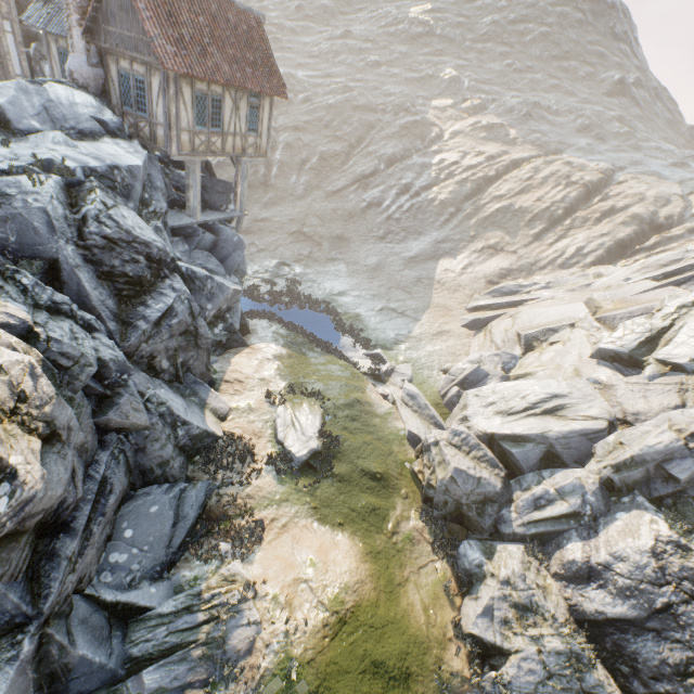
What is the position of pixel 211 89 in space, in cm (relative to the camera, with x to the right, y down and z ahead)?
(-585, -1116, 1504)

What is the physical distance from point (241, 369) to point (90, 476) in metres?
9.64

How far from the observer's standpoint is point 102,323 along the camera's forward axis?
930cm

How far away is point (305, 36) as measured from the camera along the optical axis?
67250mm

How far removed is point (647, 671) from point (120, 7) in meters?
26.8

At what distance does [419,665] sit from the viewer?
9.09 meters

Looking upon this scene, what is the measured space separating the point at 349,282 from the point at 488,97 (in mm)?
48416

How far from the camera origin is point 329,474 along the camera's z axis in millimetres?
13430

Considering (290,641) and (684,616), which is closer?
(290,641)

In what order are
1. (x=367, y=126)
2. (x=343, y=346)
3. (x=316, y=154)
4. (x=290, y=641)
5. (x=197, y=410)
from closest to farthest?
(x=290, y=641) → (x=197, y=410) → (x=343, y=346) → (x=316, y=154) → (x=367, y=126)

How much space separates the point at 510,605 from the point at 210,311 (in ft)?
50.4

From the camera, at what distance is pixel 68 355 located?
6.63 m

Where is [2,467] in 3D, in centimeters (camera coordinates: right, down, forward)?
(-462, 162, 465)

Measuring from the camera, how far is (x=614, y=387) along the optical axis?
15.2 meters

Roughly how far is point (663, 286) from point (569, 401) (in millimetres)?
11190

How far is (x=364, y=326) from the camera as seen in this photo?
83.8 feet

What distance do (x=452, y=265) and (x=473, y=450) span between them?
2264 cm

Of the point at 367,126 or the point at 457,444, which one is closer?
the point at 457,444

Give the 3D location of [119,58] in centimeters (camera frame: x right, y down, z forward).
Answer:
(-920, -1170, 1405)

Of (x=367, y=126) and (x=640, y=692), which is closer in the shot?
(x=640, y=692)

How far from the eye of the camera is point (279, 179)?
38.5 m

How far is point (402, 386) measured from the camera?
20.7 meters

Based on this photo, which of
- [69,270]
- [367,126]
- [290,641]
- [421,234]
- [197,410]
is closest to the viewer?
[290,641]
